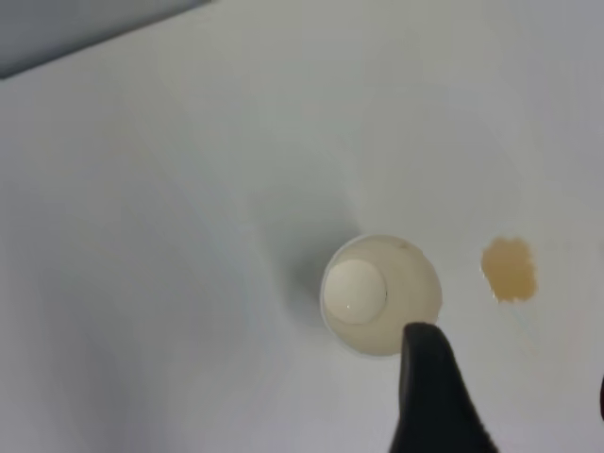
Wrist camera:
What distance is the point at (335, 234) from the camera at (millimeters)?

roughly 533 mm

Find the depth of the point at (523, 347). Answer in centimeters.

roughly 53.9 cm

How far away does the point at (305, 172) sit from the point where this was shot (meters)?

roughly 0.535 m

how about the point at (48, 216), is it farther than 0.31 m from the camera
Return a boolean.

true

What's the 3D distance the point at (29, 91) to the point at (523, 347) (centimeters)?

roughly 50.3 cm

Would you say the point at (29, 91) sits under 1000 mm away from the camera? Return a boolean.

true

